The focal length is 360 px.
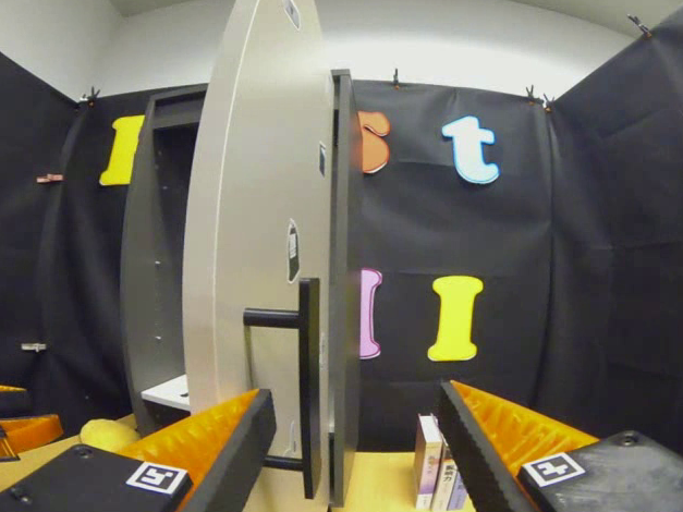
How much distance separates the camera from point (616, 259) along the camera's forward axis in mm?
686

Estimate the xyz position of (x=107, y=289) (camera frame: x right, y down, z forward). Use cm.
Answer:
(-74.6, 13.4, 93.7)

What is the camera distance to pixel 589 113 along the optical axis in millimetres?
748

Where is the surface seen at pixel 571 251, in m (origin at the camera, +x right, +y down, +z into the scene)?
(0.660, -0.004, 0.854)

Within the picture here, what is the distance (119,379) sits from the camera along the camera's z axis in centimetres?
92.3

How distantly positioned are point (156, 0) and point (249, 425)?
2.18m

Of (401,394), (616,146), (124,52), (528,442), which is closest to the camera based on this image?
(528,442)

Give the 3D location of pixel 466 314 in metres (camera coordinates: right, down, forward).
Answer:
(0.351, 0.191, 0.933)

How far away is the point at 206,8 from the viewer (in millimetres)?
1172

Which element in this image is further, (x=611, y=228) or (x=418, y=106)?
(x=418, y=106)

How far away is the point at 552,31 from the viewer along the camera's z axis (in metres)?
1.06

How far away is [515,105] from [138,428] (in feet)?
4.60

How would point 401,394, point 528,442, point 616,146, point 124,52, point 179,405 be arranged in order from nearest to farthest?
point 528,442, point 179,405, point 616,146, point 401,394, point 124,52

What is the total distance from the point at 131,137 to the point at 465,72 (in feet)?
3.94

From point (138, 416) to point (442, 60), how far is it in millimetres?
1440

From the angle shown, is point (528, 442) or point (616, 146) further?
point (616, 146)

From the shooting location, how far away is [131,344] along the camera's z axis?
50.0 centimetres

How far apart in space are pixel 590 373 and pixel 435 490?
55.8 centimetres

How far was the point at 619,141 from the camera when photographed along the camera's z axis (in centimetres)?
65.2

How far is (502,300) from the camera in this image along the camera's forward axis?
928mm

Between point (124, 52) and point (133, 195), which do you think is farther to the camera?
point (124, 52)

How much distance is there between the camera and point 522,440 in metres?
0.09

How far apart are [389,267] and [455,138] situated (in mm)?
482
